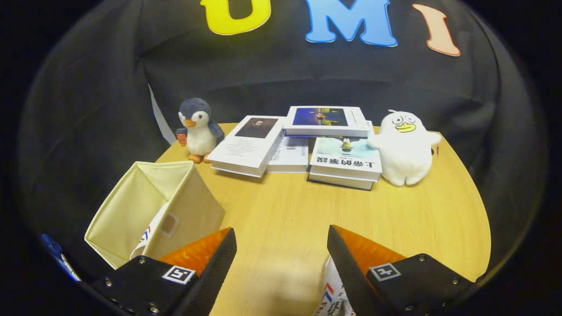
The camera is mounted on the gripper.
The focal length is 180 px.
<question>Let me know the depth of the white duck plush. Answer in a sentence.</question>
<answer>The distance between the lens and the white duck plush is 34.1 cm.</answer>
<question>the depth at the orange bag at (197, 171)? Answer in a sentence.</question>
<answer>I can't tell, because I don't see any orange bag.</answer>
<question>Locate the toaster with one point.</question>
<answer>The camera can't see the toaster from here.</answer>
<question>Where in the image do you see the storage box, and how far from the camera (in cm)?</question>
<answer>(144, 203), 35.0 cm</answer>
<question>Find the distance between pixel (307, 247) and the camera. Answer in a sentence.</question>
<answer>Pixel (307, 247) has a depth from the camera of 31.2 cm.</answer>
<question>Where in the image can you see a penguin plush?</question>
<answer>(198, 128)</answer>
